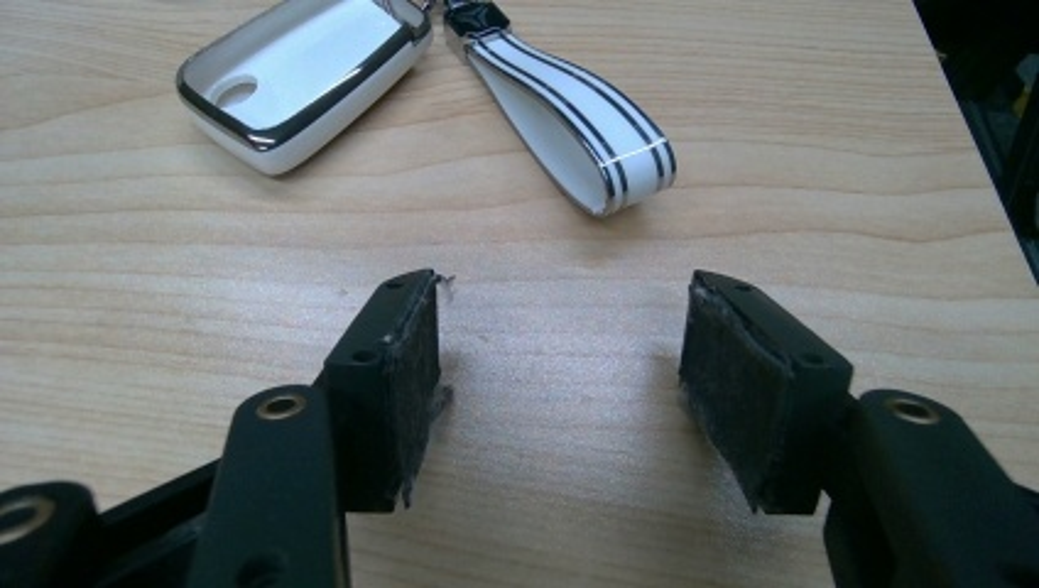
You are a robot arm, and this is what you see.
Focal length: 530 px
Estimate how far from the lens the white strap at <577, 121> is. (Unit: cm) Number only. 11.8
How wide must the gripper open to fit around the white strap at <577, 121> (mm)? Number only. 24
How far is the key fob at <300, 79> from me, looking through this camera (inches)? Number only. 5.2
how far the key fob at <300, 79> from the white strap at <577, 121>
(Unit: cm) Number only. 7.0
